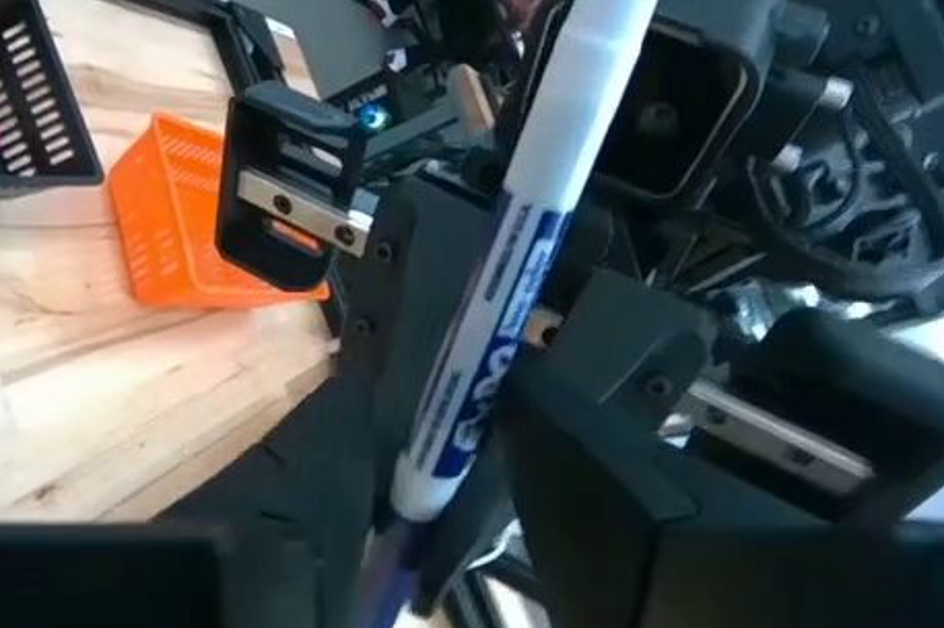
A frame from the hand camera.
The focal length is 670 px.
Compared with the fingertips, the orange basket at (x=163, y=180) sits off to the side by one hundred thirty-five millimetres left.
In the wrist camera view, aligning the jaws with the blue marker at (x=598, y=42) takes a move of seventeen millimetres right and fifty-four millimetres up.
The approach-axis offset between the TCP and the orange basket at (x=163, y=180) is two hundred seventy-nine millimetres.
